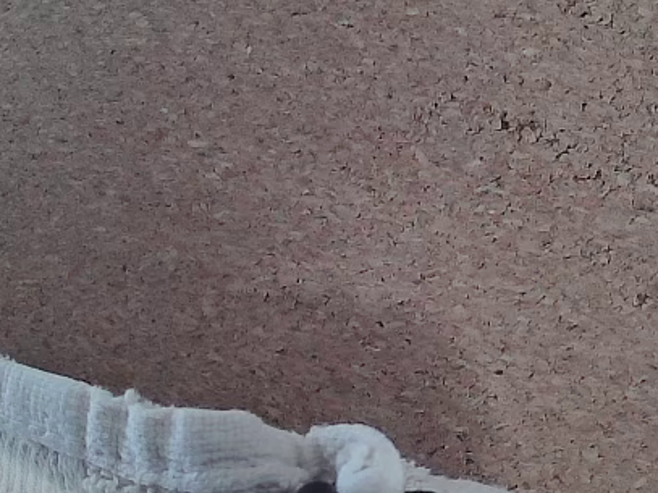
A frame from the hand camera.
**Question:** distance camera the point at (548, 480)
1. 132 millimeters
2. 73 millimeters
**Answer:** 1.

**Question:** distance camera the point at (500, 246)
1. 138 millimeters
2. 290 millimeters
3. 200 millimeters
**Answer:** 1.

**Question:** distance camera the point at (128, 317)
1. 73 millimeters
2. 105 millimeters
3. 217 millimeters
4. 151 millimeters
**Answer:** 4.

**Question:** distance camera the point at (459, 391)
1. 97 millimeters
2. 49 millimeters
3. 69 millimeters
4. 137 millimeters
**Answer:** 4.

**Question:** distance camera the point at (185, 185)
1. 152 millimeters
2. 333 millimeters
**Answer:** 1.

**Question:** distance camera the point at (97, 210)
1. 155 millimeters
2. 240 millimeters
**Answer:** 1.

